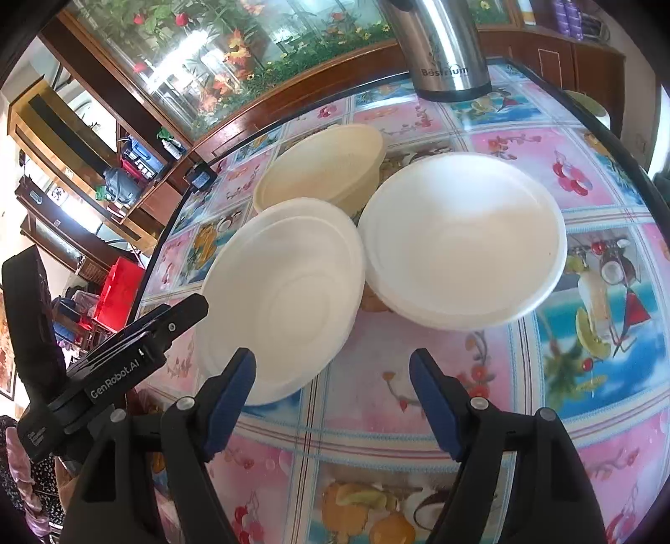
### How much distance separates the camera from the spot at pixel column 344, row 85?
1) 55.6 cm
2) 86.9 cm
2

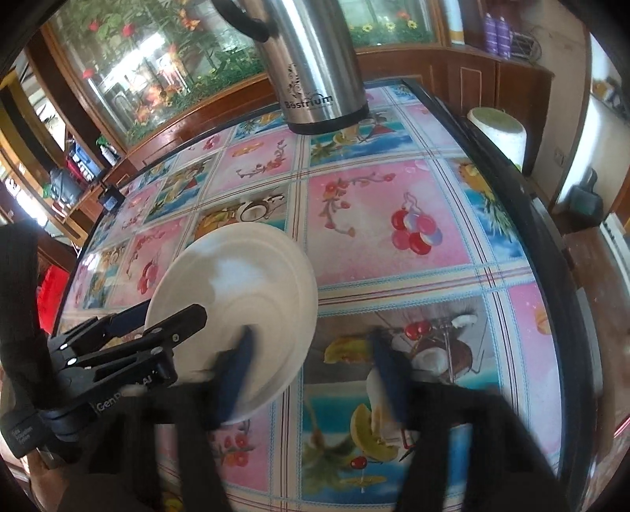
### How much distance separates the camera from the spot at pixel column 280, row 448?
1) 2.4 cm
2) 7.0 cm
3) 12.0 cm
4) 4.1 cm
3

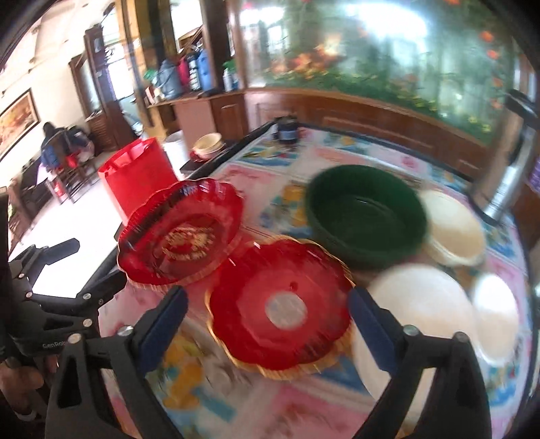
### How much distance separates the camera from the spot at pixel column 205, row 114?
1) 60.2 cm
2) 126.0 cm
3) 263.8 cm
2

